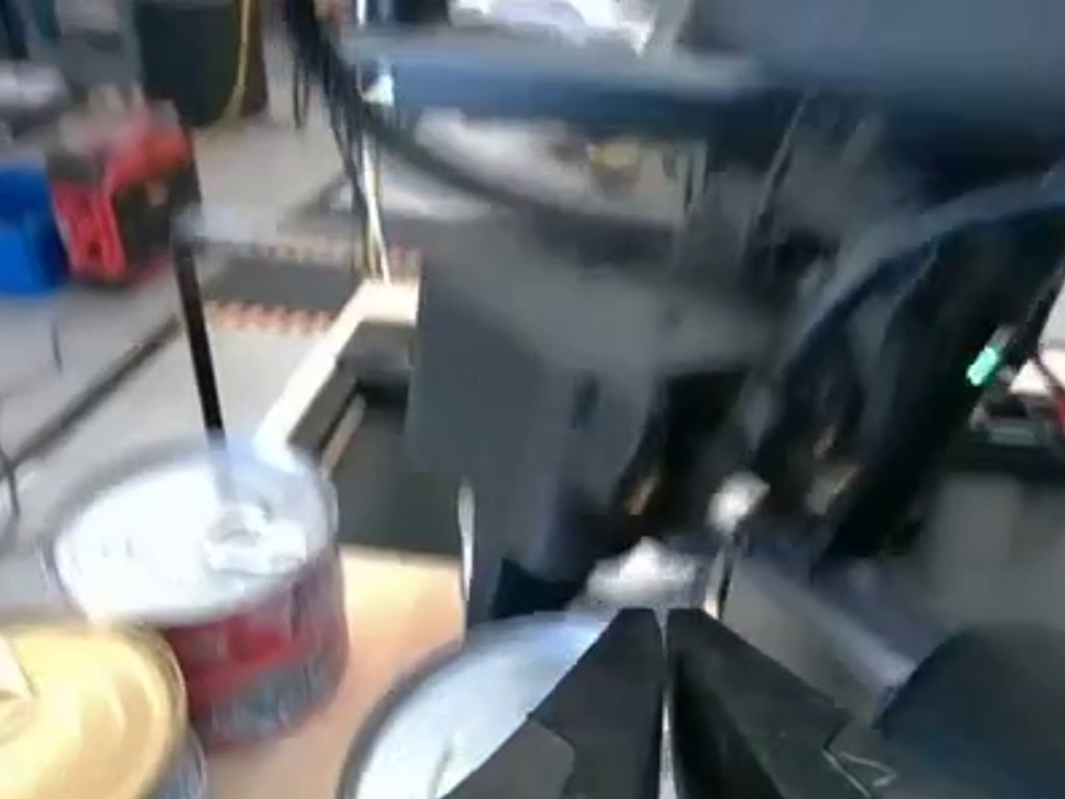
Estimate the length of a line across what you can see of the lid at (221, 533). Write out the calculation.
Actual size ≈ 8.2 cm
Endpoints: (57, 533), (331, 533)
Size in the image = 331 - 57 = 274 px
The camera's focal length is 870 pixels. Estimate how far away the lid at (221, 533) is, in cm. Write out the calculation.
Depth = focal length · actual size / size in the image = 870 · 8.2 / 274 = 26.0 cm
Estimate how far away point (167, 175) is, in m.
2.669
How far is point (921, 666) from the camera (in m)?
0.139
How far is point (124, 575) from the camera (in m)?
0.254
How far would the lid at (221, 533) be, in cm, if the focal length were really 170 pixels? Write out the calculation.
Depth = focal length · actual size / size in the image = 170 · 8.2 / 274 = 5.1 cm
